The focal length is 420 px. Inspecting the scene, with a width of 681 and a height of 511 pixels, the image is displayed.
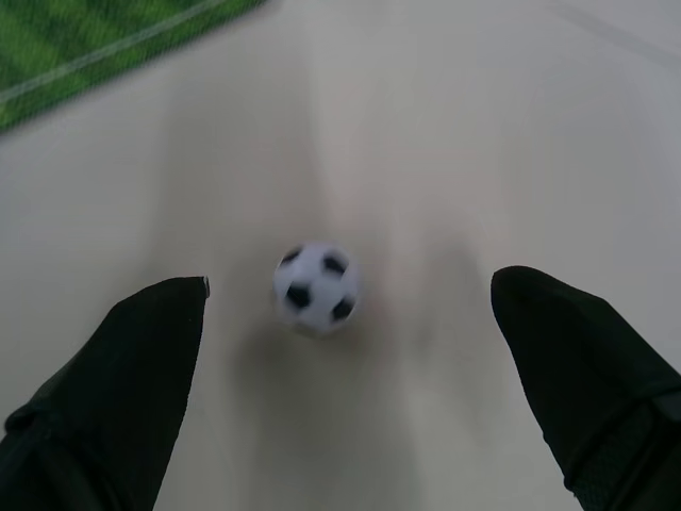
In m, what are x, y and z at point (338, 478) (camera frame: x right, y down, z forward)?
(0.001, 0.053, 0.100)

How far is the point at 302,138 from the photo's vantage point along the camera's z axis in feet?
0.488

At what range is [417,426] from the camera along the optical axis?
0.355 ft

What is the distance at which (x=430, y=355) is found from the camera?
11.7cm

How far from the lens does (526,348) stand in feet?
0.280

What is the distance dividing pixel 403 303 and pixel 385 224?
28 millimetres

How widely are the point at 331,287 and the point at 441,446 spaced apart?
0.050 meters

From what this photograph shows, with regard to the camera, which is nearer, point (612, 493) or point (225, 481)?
point (612, 493)

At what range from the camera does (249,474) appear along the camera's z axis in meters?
0.096

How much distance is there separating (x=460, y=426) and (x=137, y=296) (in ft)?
0.273

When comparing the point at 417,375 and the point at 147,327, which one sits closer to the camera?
the point at 147,327

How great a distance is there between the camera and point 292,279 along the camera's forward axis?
11.7cm

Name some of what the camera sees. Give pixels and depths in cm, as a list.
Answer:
- ball [315, 287]: 11.7 cm

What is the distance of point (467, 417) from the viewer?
0.108 m

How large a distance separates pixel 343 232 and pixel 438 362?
0.048 m

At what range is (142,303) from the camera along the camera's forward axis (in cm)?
7.6

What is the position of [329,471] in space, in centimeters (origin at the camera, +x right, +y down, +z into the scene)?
(-0.1, 5.2, 10.1)

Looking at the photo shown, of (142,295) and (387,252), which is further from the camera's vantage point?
(387,252)
